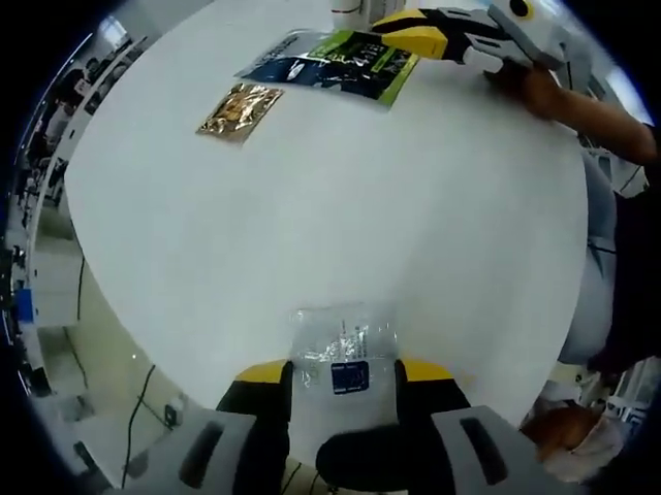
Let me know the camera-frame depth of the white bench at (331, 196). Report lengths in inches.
5.1 in
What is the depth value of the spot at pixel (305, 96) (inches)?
5.3 in
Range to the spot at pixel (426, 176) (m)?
0.128 m
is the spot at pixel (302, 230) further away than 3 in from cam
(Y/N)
Y
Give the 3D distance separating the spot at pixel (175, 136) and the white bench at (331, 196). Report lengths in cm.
17.3 cm
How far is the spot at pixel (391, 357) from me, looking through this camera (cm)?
11.8 cm
